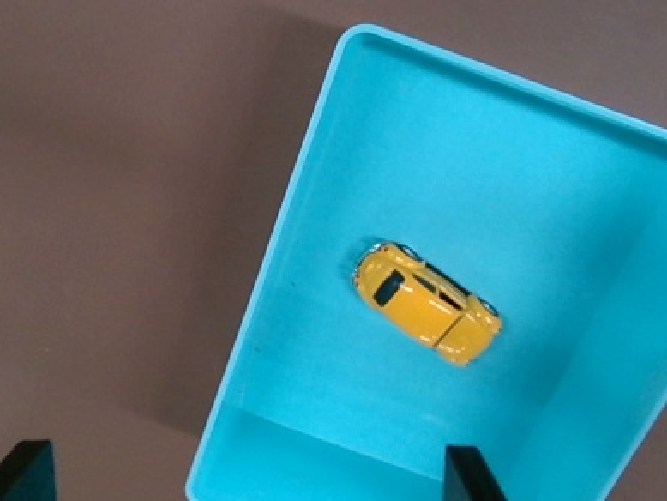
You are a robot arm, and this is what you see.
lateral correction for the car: right
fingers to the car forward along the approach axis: 28 centimeters
